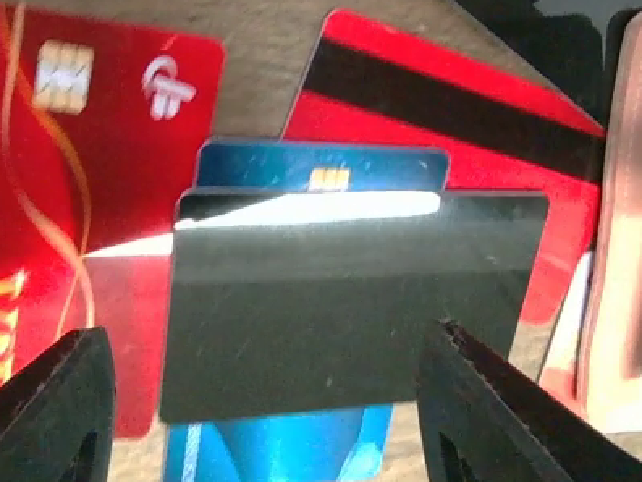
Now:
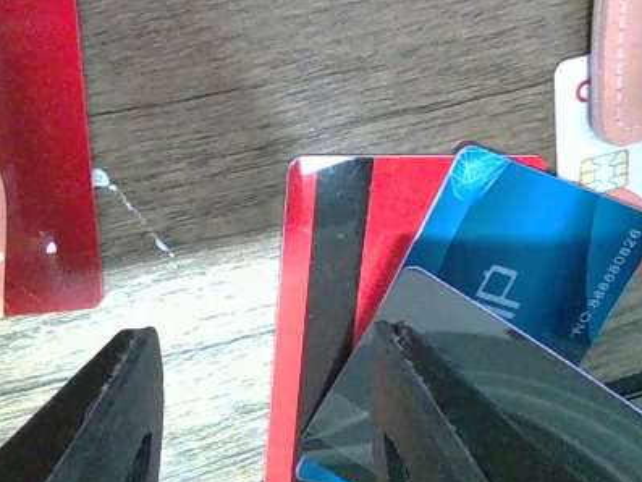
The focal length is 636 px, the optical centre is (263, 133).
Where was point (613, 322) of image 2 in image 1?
out of view
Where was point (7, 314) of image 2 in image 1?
hidden
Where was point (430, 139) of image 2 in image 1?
hidden
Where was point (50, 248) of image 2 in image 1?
hidden
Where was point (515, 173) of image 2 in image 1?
hidden
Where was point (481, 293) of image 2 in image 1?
hidden
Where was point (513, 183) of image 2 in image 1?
hidden
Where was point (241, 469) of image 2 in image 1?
out of view
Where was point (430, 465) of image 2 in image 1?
on the gripper
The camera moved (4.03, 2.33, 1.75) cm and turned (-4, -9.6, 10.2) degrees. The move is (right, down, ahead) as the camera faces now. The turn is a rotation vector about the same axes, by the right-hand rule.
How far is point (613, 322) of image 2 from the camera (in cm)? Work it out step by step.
In image 1: out of view, so can't triangulate
Depth by eye ≈ 14.6 cm
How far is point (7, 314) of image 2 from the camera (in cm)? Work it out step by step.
In image 1: hidden, so can't triangulate
Depth by eye ≈ 12.0 cm
